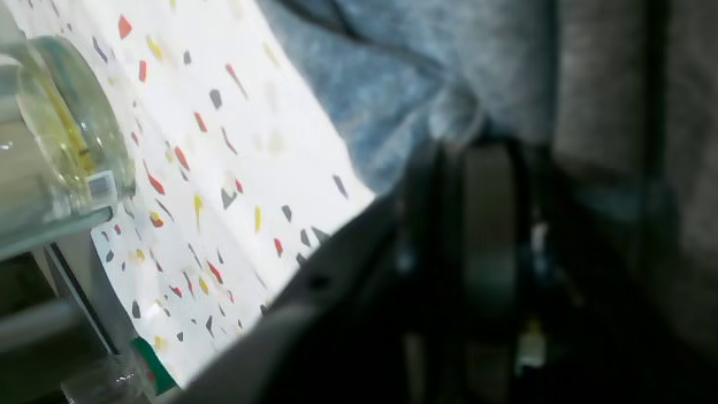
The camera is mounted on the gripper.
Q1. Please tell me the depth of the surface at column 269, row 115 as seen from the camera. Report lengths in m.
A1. Approximately 0.202 m

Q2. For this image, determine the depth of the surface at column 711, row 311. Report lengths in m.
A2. Approximately 0.086 m

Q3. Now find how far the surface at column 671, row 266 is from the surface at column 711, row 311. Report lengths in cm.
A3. Approximately 0.9 cm

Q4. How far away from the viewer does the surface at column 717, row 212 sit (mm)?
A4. Approximately 84 mm

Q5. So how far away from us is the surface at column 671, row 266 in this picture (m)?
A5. Approximately 0.088 m

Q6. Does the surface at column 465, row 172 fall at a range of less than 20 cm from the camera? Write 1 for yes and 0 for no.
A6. 1

